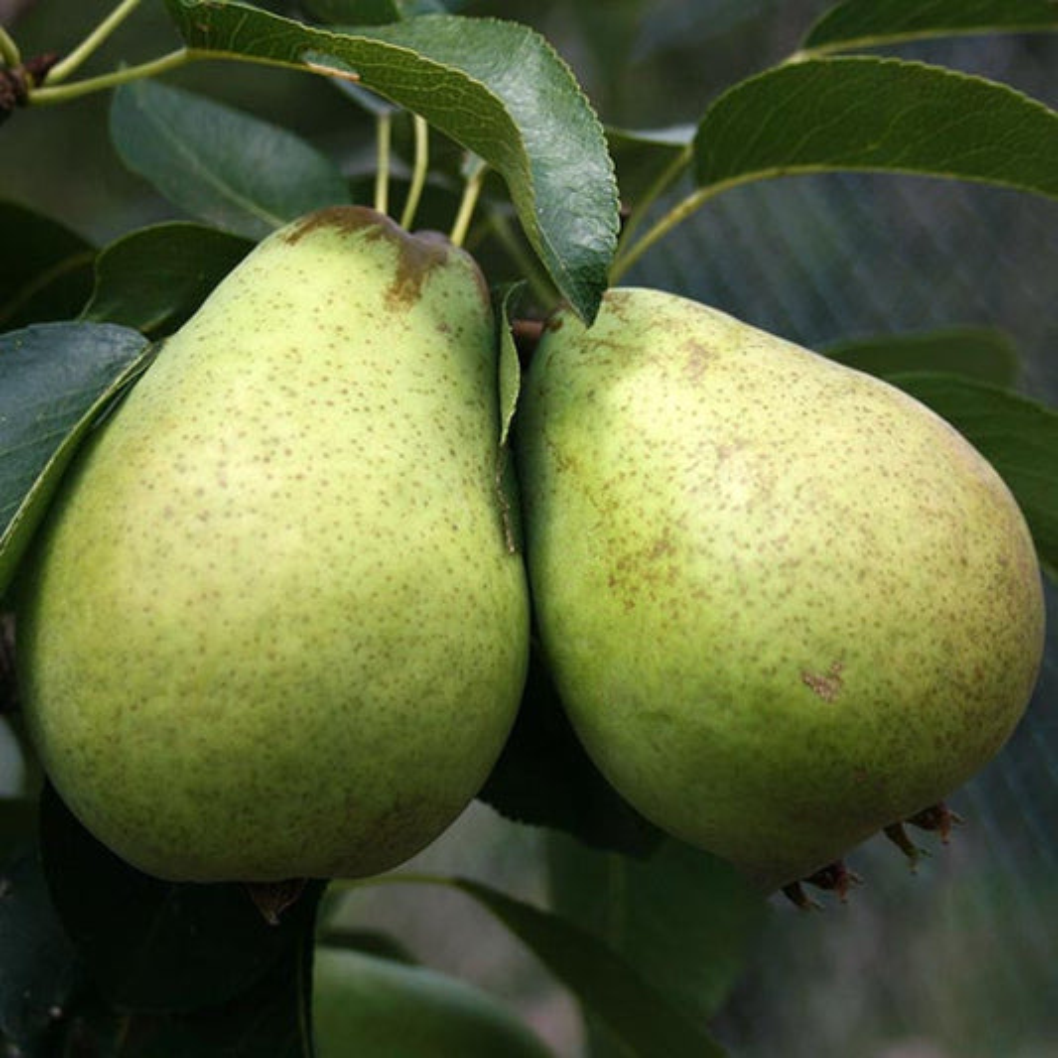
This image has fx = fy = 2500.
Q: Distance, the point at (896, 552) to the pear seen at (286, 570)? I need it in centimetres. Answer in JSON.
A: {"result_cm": 8.5}
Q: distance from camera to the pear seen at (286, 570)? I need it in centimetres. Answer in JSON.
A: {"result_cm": 33.7}
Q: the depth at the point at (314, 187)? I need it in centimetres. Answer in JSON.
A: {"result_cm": 45.9}
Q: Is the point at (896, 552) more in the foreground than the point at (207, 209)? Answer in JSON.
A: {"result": true}
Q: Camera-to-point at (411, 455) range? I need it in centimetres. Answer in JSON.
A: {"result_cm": 36.0}
